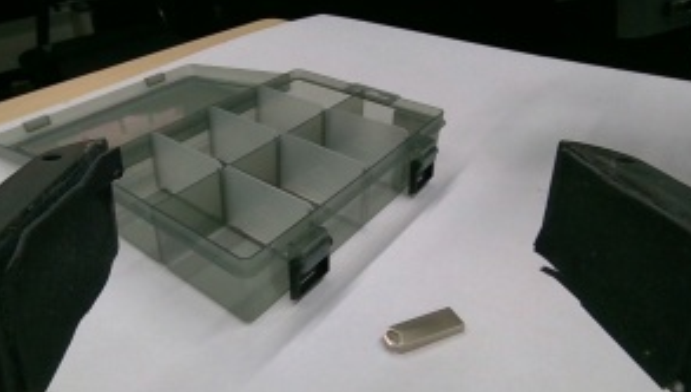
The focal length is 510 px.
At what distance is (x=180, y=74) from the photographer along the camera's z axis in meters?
0.472

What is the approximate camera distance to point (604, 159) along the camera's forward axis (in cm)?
9.3

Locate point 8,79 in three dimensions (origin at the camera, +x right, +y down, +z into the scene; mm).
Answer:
(-1106, -381, 1555)

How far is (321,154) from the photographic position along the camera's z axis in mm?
296

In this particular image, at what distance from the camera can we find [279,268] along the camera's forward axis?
236 millimetres

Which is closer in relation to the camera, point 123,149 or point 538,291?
point 538,291

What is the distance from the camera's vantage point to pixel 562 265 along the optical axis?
0.325 ft

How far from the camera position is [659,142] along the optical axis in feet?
1.366

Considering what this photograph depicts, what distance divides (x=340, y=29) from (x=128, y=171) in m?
0.414

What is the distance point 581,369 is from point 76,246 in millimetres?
217

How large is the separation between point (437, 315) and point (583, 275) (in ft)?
0.521

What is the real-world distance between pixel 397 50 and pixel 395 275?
1.232ft

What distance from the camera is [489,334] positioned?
0.801ft

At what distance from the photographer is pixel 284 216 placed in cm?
26.2

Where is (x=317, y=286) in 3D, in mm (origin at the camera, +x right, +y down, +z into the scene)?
(-15, 45, 262)

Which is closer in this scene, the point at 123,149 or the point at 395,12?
the point at 123,149

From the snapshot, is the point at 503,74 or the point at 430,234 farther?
the point at 503,74

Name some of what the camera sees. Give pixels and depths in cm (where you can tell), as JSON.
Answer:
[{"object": "box", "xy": [258, 175]}, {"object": "stick", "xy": [425, 331], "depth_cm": 23.8}]
